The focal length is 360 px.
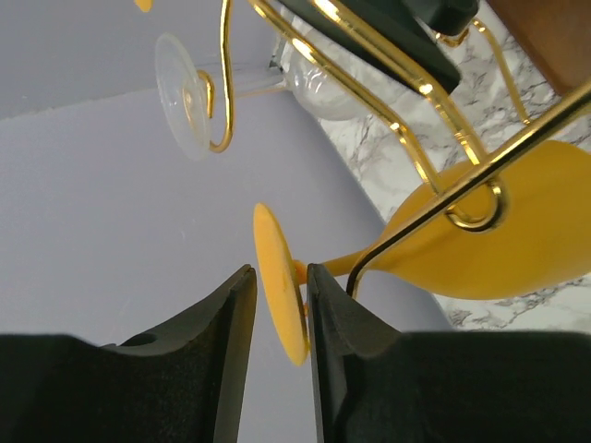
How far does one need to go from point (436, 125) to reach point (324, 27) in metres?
0.337

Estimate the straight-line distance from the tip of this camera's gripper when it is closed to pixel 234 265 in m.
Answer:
0.333

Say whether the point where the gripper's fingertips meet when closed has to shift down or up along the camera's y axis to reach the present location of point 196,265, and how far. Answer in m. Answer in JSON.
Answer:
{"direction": "down", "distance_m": 0.031}

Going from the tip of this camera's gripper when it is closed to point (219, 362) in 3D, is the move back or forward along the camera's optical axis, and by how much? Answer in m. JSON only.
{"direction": "back", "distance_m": 0.069}

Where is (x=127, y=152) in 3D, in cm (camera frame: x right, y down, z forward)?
(-23.8, -10.2, 50.0)

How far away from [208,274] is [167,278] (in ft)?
0.160

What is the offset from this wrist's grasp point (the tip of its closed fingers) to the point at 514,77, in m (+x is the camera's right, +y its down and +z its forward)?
(0.195, -0.148, 0.163)

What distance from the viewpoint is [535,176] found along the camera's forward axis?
0.127 m

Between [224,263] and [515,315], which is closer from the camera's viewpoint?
[515,315]

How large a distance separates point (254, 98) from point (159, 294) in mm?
363

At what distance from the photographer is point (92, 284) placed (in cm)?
41.3

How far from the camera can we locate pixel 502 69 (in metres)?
0.310

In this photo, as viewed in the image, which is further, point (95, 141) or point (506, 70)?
point (95, 141)

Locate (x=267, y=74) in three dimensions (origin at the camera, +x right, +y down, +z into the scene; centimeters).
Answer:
(-5.7, -27.4, 64.9)

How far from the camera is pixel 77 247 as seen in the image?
426 millimetres

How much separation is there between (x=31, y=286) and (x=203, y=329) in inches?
16.49

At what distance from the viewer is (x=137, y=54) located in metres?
0.502

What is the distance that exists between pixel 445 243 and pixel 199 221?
1.321 feet

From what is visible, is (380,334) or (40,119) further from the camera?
(40,119)

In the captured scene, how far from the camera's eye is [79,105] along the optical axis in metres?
0.513

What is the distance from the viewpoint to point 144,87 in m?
0.554

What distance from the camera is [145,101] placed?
54.8cm

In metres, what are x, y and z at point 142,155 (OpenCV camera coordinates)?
(-0.219, -0.099, 0.505)

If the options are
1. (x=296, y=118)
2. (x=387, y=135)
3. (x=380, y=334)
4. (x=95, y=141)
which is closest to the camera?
(x=380, y=334)

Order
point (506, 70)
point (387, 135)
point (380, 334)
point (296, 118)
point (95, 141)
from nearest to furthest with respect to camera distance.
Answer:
point (380, 334)
point (506, 70)
point (387, 135)
point (95, 141)
point (296, 118)

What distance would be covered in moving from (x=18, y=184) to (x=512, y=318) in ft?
1.978

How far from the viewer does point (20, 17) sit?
1.295 ft
